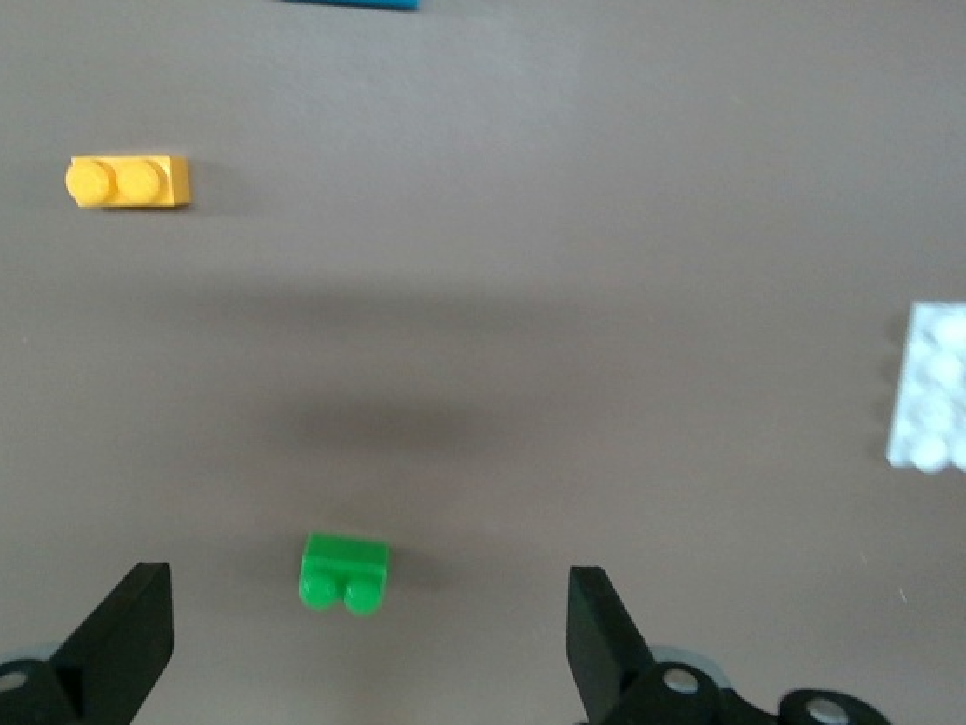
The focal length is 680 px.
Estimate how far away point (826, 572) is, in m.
0.551
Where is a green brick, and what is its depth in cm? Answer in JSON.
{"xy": [343, 567], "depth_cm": 50.2}
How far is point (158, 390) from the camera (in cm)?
49.9
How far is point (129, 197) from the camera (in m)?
0.420
